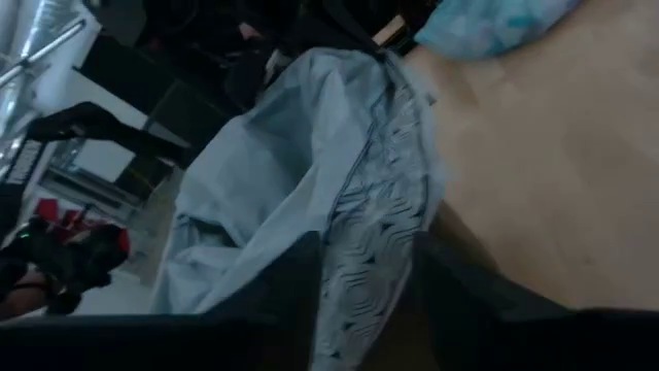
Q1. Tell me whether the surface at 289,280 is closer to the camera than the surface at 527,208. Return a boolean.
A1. true

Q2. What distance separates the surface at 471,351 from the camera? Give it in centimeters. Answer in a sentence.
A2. The surface at 471,351 sits about 6.6 cm away.

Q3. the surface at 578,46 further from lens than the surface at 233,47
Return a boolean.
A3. true

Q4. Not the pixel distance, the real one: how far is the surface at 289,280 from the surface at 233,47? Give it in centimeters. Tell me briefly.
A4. About 24.9 cm, straight-line.

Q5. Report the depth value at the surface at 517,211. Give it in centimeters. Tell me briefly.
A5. 35.7 cm, roughly.

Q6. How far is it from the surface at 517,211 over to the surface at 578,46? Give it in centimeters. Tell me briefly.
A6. Approximately 21.9 cm.

